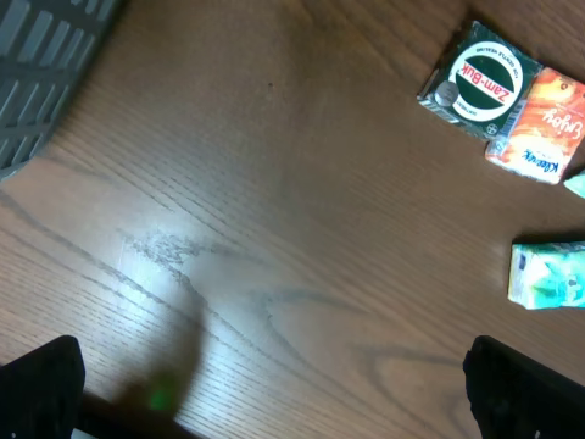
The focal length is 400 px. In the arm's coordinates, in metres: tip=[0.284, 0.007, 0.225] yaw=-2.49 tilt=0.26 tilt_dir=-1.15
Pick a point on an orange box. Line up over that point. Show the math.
Orange box: pixel (531, 150)
Where the gripper would land: (252, 203)
Offset right in the picture ≈ 0.209 m
Offset up in the picture ≈ 0.047 m
Picture right, in the arm's axes = (cos(yaw), sin(yaw)) = (cos(-2.49), sin(-2.49)) = (-0.795, -0.606)
Picture up, in the arm's axes = (-sin(yaw), cos(yaw)) = (0.606, -0.795)
Move = offset right × picture right + offset up × picture up = 0.209 × (-0.795, -0.606) + 0.047 × (0.606, -0.795) = (-0.138, -0.164) m
Goal = tip + move = (0.284, 0.007) + (-0.138, -0.164) = (0.146, -0.157) m
Distance to move = √((-0.138)² + (-0.164)²) = 0.214 m
Already lined up (within 0.02 m)? 0.214 ≥ 0.02, so no
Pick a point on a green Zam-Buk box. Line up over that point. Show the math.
Green Zam-Buk box: pixel (480, 79)
Where the gripper would land: (252, 203)
Offset right in the picture ≈ 0.166 m
Offset up in the picture ≈ 0.097 m
Picture right, in the arm's axes = (cos(yaw), sin(yaw)) = (cos(-2.49), sin(-2.49)) = (-0.795, -0.606)
Picture up, in the arm's axes = (-sin(yaw), cos(yaw)) = (0.606, -0.795)
Move = offset right × picture right + offset up × picture up = 0.166 × (-0.795, -0.606) + 0.097 × (0.606, -0.795) = (-0.073, -0.178) m
Goal = tip + move = (0.284, 0.007) + (-0.073, -0.178) = (0.211, -0.171) m
Distance to move = √((-0.073)² + (-0.178)²) = 0.192 m
Already lined up (within 0.02 m)? 0.192 ≥ 0.02, so no
